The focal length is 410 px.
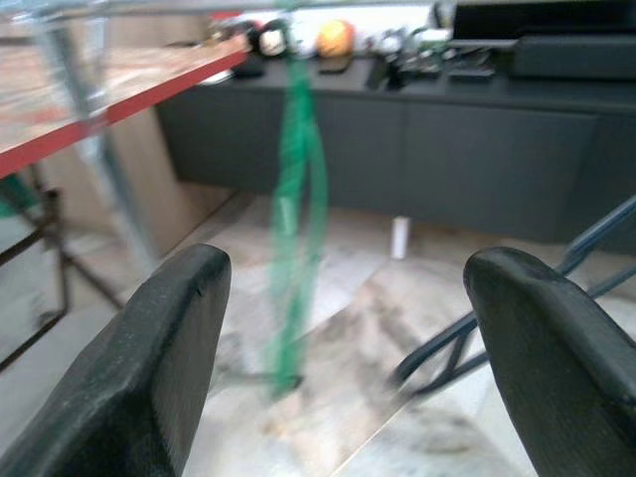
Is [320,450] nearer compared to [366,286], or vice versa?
[320,450]

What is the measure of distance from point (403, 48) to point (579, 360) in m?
1.188

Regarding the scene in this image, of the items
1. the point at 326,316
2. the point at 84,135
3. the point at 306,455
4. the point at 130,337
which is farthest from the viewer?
the point at 326,316

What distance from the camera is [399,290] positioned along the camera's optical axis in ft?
3.641

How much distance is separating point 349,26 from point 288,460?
1.088m

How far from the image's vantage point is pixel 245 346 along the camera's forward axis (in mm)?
992

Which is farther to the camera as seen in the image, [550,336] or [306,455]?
[306,455]

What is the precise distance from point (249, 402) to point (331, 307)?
326 mm

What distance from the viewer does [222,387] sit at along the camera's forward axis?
900 mm

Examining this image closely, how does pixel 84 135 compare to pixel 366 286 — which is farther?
pixel 366 286

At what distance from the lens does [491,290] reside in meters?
0.092

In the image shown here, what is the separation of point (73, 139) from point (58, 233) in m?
0.459

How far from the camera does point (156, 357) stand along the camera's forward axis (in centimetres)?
6.0

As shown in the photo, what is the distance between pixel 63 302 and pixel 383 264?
2.707 ft

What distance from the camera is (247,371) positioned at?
931 mm

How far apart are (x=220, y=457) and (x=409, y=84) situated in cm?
87.6

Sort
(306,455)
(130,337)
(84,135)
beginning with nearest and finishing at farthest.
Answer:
(130,337) < (84,135) < (306,455)

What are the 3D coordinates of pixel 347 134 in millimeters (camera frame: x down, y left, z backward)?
(-247, -55, -956)

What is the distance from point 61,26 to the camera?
0.335 m

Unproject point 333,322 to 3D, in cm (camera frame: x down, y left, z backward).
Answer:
(21.8, -2.4, -103.5)

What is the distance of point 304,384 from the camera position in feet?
2.947

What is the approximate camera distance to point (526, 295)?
0.077 m

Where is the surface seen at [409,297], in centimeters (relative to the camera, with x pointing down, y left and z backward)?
(16.1, -23.2, -108.6)
